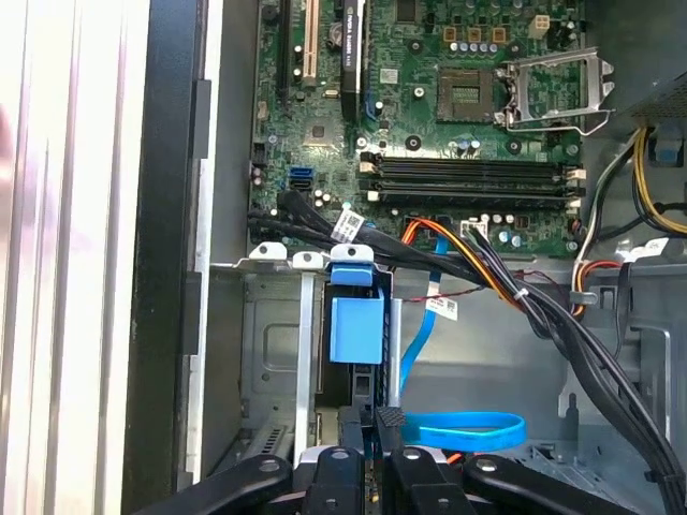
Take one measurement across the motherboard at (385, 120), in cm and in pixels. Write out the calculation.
Real span ≈ 22.1 cm
Endpoints: (256, 115), (557, 128)
Span in pixels = √((557 − 256)² + (128 − 115)²) = 301 px
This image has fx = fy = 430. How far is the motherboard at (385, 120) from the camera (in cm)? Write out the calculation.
Depth = focal length × real span ÷ span in pixels = 430 × 22.1 ÷ 301 = 31.6 cm
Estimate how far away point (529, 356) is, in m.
0.327
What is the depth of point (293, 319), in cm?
32.7
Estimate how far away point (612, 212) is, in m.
0.321
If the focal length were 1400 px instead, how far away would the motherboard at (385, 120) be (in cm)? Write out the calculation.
Depth = focal length × real span ÷ span in pixels = 1400 × 22.1 ÷ 301 = 102.8 cm
